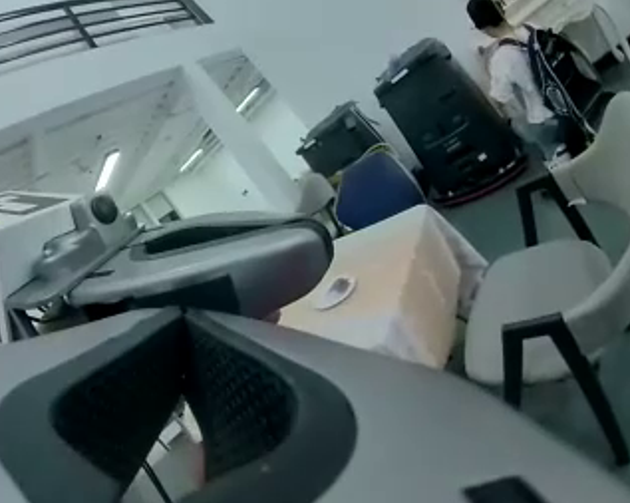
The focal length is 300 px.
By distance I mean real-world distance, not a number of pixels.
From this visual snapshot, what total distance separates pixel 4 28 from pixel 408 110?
3.438m

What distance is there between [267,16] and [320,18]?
604 mm

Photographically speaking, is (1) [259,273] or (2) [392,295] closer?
(1) [259,273]

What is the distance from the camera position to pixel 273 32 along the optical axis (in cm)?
257.3

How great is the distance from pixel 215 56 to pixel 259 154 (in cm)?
121.1

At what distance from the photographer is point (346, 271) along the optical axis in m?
1.100

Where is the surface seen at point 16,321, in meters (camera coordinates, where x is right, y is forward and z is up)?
(-0.122, 0.091, -0.041)

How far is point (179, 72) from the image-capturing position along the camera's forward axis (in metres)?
2.283

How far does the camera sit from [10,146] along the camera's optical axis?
1.562m

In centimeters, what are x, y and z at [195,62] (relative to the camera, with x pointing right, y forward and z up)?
(-104.4, 235.9, 181.3)

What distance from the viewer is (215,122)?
2.525m

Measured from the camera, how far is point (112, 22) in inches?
75.00

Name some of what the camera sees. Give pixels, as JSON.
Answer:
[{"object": "chair", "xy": [573, 243]}]

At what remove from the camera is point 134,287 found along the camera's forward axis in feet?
0.349

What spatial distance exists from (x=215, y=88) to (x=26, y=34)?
190.7 centimetres

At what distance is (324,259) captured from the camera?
0.435 ft

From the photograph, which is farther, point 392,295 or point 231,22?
point 231,22

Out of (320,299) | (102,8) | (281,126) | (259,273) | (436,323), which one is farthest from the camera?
(281,126)
